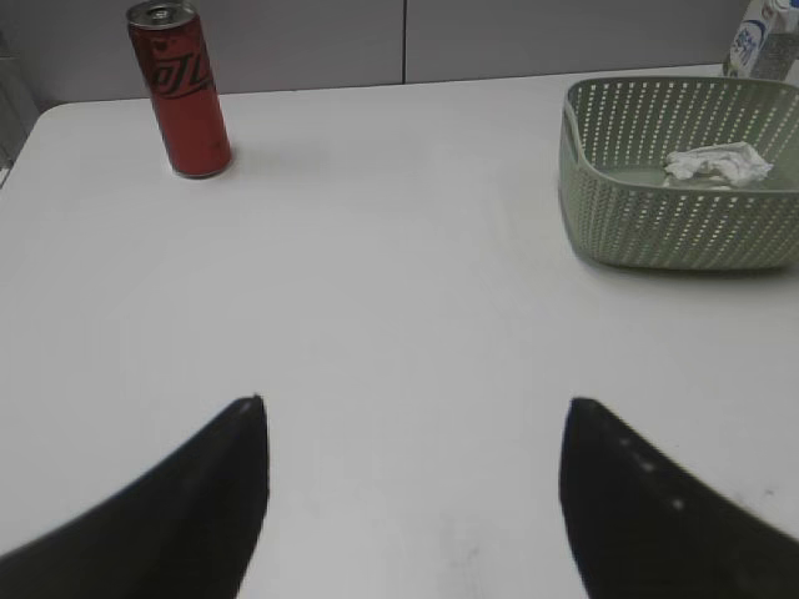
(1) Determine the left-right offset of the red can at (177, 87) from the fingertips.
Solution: Left: 17.8 centimeters.
